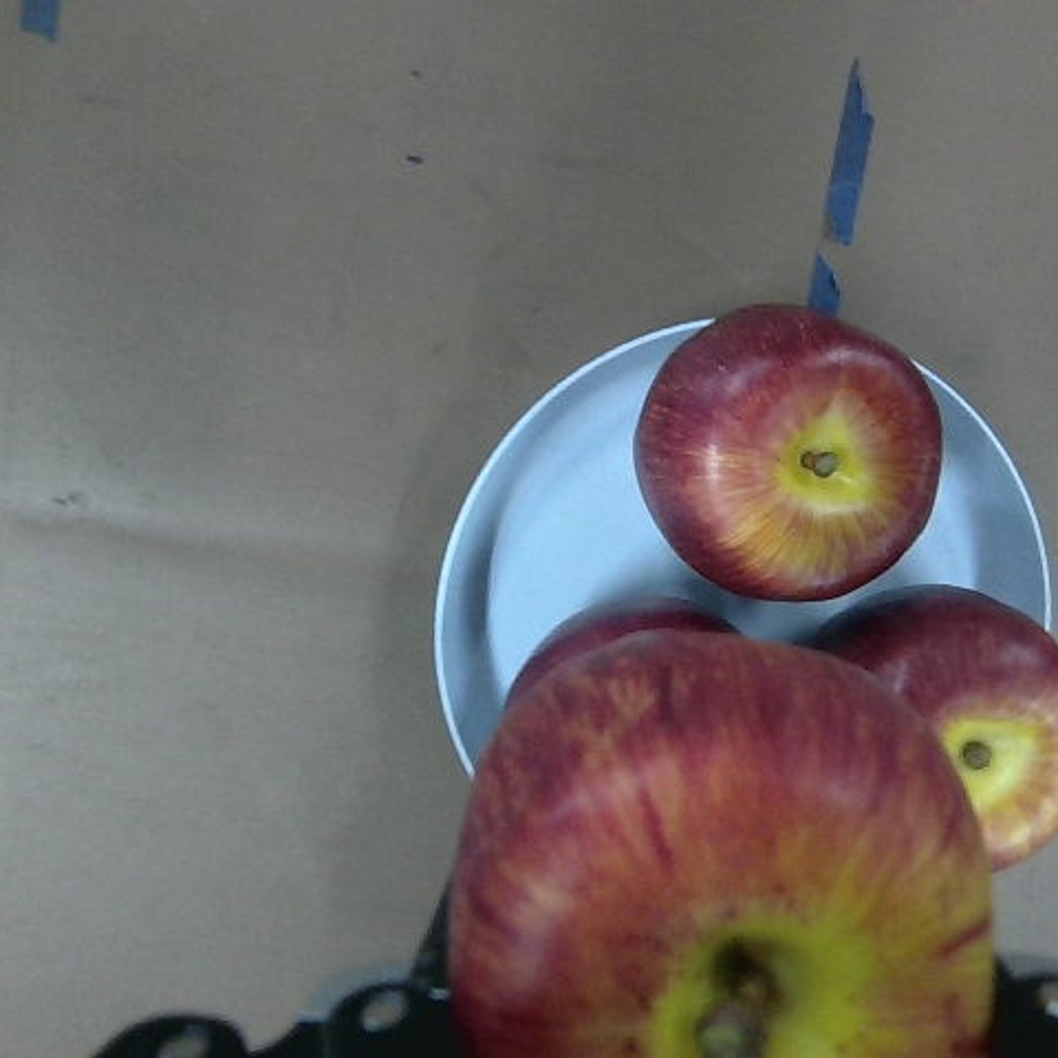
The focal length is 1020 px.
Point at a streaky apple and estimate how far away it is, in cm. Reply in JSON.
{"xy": [724, 854], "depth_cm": 11.2}
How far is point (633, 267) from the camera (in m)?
0.305
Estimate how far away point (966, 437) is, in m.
0.302
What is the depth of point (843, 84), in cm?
30.4
